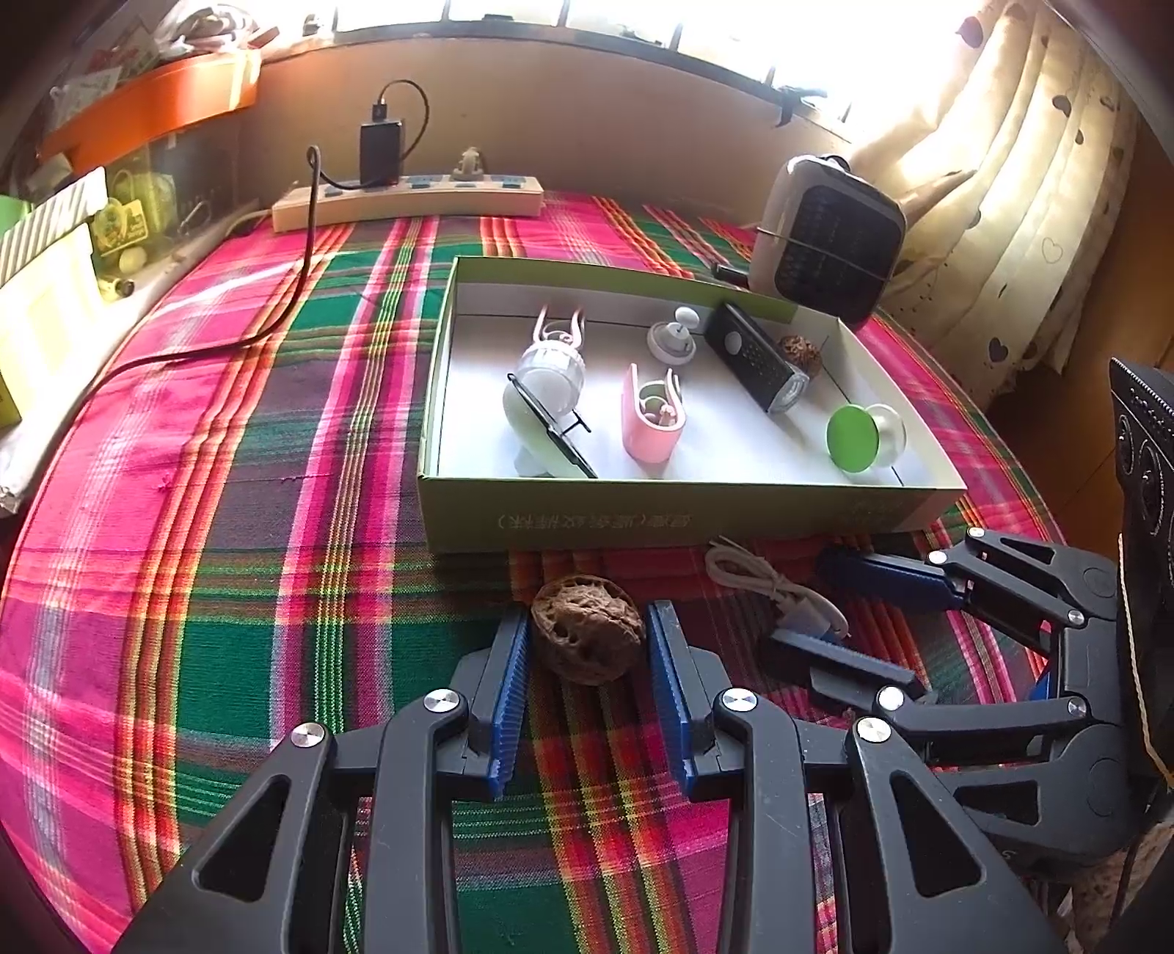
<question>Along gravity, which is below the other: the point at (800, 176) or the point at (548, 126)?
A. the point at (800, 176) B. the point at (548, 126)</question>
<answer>B</answer>
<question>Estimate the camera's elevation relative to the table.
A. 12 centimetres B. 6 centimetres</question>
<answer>A</answer>
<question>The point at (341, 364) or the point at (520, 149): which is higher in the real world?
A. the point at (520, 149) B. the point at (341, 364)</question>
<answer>A</answer>
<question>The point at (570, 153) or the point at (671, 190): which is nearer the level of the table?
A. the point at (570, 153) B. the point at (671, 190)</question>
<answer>B</answer>
